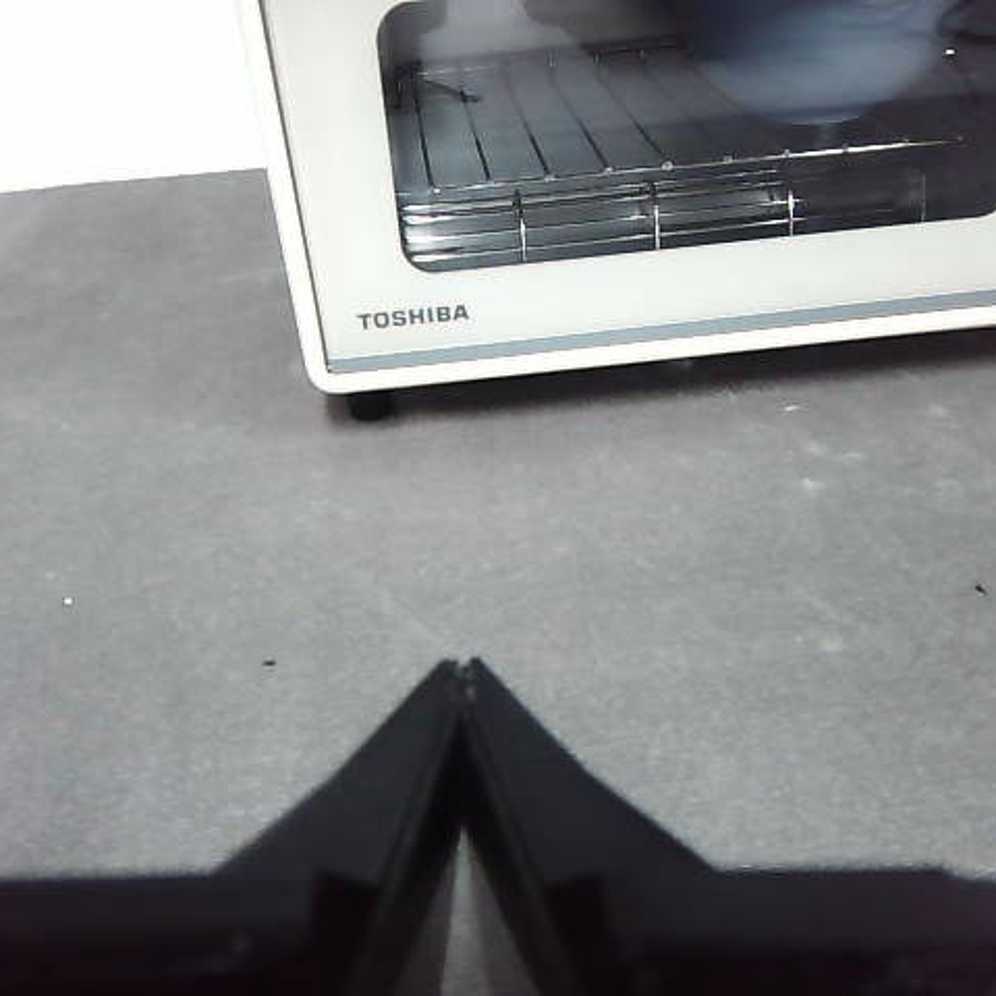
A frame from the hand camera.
Q1. Left or right: where is the oven at 519,185 relative to the jaws? Tell me briefly.
A1. The oven at 519,185? right.

Q2. What distance separates the oven at 519,185 from the camera? Round it. Answer in a sentence.
A2. The depth is 33 centimeters.

Q3. on the wrist cam picture how far up or down is the oven at 519,185 from where the fingers aim
Round it. Tell me briefly.
A3. 6 centimeters up.

